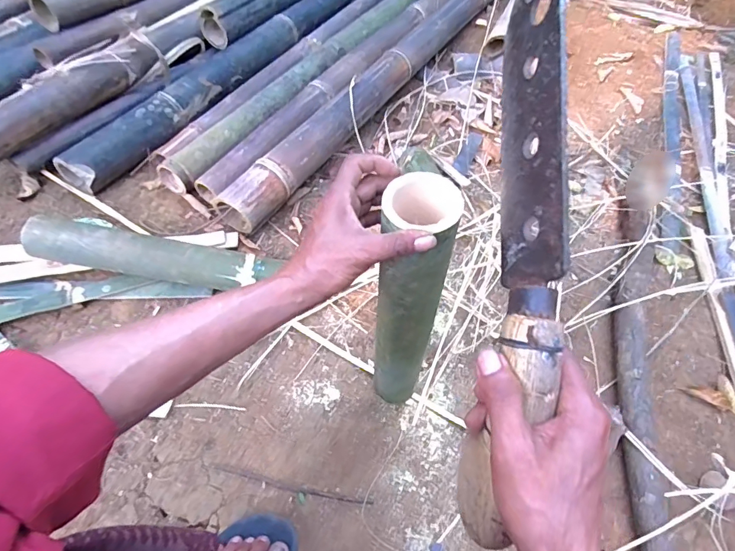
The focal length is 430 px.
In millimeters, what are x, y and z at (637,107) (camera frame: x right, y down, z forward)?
(743, -460, 1116)

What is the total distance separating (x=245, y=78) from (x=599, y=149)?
88.1 centimetres

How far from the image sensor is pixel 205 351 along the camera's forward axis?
0.31 m

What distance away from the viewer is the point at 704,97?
1.10 metres

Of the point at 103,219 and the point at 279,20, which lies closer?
the point at 103,219

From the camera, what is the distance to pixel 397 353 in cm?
52.0

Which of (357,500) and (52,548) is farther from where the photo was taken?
(357,500)

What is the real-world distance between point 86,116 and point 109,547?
3.072 feet

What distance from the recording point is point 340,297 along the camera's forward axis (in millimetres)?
779

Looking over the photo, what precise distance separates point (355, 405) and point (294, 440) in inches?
3.99

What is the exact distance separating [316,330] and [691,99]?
1182mm

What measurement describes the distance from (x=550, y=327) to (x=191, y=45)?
113.5 centimetres

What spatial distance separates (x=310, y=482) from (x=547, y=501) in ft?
1.62

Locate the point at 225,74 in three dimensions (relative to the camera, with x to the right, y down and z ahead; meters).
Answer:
(-0.328, -0.475, 1.066)

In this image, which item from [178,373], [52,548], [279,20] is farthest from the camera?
[279,20]

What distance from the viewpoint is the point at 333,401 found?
68.7cm

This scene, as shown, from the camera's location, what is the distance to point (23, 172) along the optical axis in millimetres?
910

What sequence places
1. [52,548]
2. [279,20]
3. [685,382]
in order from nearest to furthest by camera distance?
[52,548] → [685,382] → [279,20]

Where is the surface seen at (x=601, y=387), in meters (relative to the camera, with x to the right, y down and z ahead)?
(0.393, 0.188, 0.687)

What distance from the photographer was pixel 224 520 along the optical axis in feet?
1.99

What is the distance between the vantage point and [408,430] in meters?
0.66

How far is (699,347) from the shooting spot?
71.6cm

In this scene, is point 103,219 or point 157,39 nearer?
point 103,219
